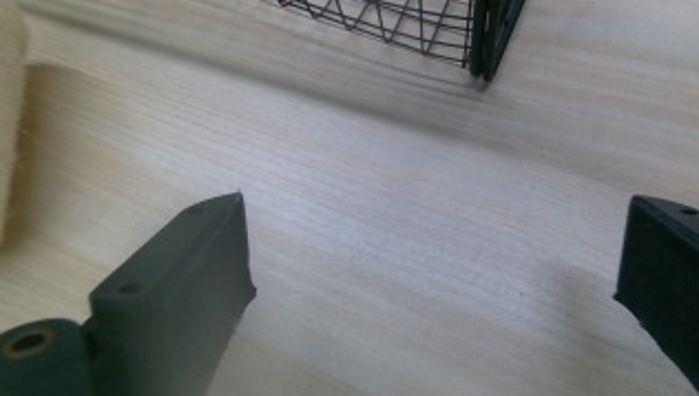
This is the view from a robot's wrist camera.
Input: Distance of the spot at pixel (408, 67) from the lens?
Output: Depth: 15.0 cm.
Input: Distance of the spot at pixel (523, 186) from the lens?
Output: Depth: 13.0 cm.
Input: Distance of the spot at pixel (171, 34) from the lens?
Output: Depth: 17.3 cm.
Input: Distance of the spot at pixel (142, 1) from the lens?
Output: Depth: 18.1 cm.
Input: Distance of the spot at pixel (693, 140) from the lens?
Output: Depth: 12.5 cm.
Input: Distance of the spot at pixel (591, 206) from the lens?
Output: Depth: 12.4 cm.
